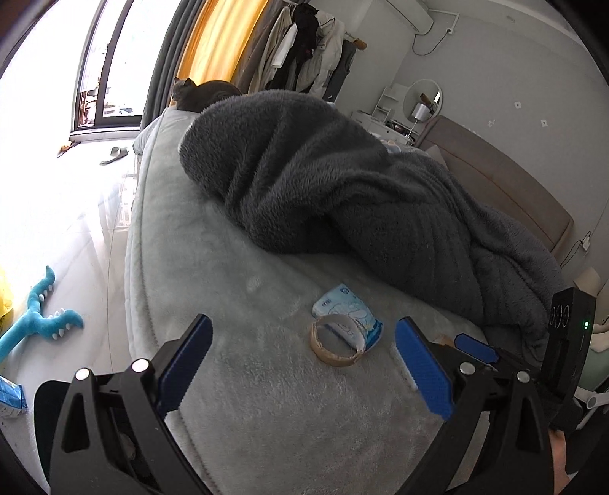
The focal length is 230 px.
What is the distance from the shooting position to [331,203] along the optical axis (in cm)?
24.6

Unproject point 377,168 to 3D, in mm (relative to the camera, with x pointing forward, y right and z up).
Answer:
(315, 110, 123)

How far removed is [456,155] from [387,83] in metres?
1.245

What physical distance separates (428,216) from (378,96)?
2.563 meters

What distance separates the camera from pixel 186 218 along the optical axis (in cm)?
28.1

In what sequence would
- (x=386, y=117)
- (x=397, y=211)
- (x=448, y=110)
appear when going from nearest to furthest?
(x=397, y=211) < (x=448, y=110) < (x=386, y=117)

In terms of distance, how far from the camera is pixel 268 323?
20.6 cm

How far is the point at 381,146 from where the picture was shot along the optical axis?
14.91 inches

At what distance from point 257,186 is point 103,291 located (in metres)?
0.674

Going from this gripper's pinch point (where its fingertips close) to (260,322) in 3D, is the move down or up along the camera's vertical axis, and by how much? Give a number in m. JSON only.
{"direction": "down", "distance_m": 0.029}

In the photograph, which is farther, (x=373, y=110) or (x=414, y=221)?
(x=373, y=110)

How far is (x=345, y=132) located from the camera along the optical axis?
0.308 metres

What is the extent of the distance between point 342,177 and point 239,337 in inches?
7.25

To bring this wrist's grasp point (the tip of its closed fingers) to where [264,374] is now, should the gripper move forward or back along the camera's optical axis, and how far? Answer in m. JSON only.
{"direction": "forward", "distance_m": 0.036}

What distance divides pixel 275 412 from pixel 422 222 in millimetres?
302

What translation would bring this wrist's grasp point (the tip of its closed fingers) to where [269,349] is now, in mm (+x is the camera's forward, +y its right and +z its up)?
(55, -28, -48)

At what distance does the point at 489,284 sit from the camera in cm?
34.4

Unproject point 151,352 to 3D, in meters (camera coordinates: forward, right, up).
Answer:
(0.155, -0.129, -0.085)

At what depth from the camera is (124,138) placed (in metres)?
1.303

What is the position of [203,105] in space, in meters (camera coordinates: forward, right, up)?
(0.721, -0.386, 0.572)

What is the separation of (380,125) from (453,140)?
0.735 m

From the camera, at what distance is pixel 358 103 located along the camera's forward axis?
2.110 metres

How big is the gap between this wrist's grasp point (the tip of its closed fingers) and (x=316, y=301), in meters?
0.129

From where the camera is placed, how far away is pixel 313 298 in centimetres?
26.0

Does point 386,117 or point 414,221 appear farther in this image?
point 386,117

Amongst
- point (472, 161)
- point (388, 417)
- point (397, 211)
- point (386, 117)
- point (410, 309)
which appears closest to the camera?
point (388, 417)

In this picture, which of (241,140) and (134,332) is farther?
(241,140)
